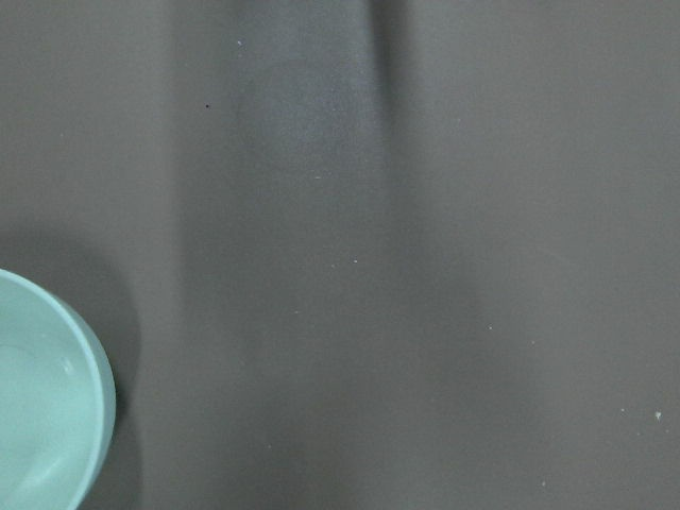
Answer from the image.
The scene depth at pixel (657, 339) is 27.2 cm.
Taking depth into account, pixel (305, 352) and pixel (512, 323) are 11.5 cm apart.
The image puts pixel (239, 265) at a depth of 27.3 cm.
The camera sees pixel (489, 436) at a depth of 26.2 cm.
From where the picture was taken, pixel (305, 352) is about 26.7 cm away.
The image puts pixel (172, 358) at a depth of 26.5 cm.
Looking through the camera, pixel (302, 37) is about 29.6 cm away.
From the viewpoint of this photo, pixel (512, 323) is 27.2 cm away.
